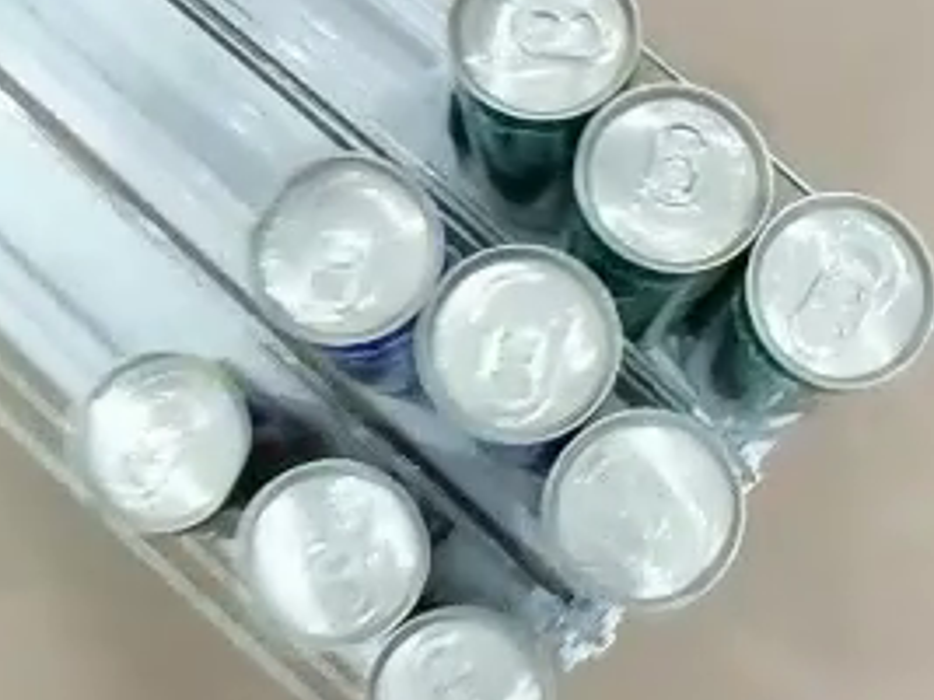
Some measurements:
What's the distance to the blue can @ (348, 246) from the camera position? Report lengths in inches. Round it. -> 13 inches from the camera.
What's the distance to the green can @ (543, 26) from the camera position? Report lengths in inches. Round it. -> 13 inches from the camera.
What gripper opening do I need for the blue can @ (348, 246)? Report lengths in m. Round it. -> Approximately 0.05 metres.
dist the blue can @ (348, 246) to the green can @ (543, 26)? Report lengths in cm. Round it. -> My estimate is 8 centimetres.
